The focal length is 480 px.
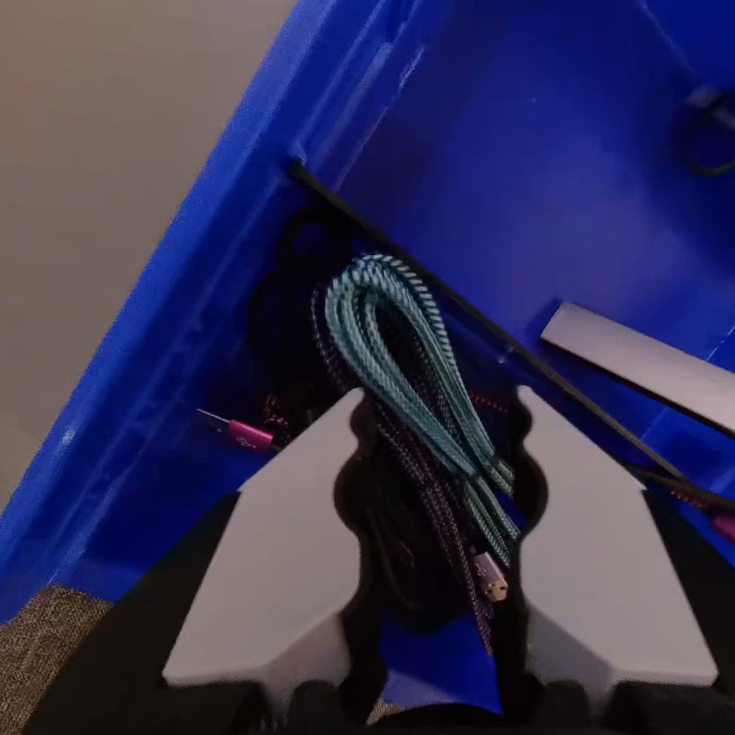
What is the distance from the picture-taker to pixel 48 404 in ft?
0.680

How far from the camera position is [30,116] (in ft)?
0.616

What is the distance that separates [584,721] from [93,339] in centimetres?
20.6

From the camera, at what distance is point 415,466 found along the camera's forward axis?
162 mm

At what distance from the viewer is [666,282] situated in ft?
0.681

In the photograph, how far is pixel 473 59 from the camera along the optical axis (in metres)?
0.186

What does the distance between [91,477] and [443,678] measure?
0.547ft

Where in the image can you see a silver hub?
[682, 382]

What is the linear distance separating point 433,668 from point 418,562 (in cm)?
5.9

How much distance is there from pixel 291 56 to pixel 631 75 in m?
0.162

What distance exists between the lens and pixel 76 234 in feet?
0.641

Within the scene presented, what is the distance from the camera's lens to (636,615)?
0.194 feet

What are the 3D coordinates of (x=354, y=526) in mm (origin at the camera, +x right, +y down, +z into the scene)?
(-3, 65, 185)

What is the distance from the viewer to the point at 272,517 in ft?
0.283

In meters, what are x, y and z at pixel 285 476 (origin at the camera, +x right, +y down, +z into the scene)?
(-0.015, 0.023, 0.097)
